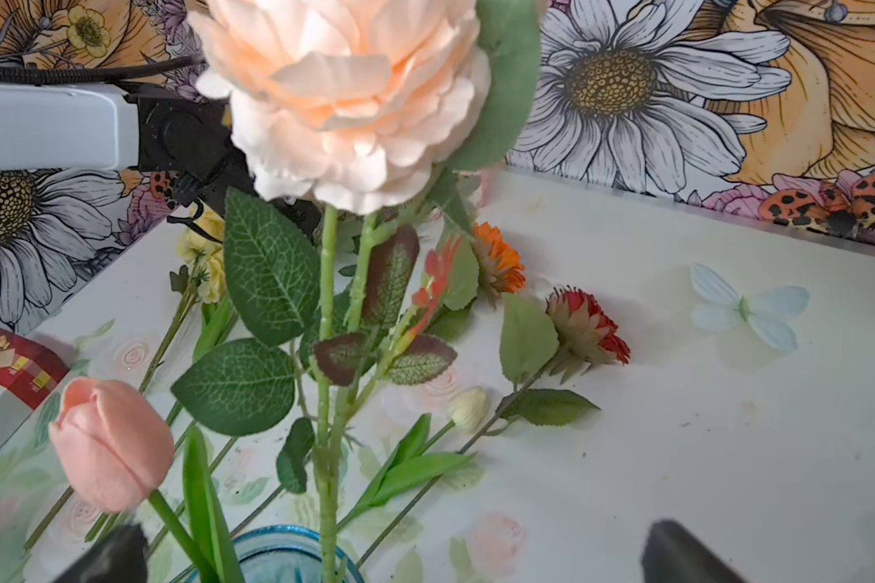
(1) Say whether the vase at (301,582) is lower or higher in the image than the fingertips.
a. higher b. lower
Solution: b.
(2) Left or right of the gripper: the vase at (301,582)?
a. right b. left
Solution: b.
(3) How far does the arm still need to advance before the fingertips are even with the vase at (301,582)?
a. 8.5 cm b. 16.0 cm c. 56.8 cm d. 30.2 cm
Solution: a.
